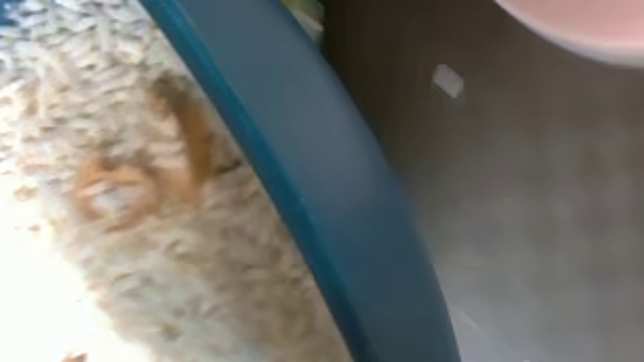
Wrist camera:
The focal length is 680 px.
How far away does pixel [572, 161] sit from the point where this was shot, in mm? A rough figure will do. Format: JSON
Answer:
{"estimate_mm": 208}
Give an estimate of the distance between pixel [588, 121] and pixel [572, 157]. Give it in mm. A rough figure will do. Format: JSON
Answer:
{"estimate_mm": 13}
Depth estimate for pixel [588, 121], please. Give it in mm. A rough figure will do. Format: JSON
Answer:
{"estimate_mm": 206}
Distance of pixel [516, 196] from the lens, in mm? A rough figure will do. Format: JSON
Answer:
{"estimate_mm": 212}
What is the direct line distance between pixel [622, 165] and pixel [458, 107], in mm? A rough figure will do. Format: JSON
Answer:
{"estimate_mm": 57}
What is the depth value of pixel [458, 107], in mm? A rough figure will do. Format: JSON
Answer:
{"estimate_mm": 211}
From this vantage point, how far off is pixel [572, 157], in mm? A rough figure will do. Format: JSON
Answer:
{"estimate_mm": 208}
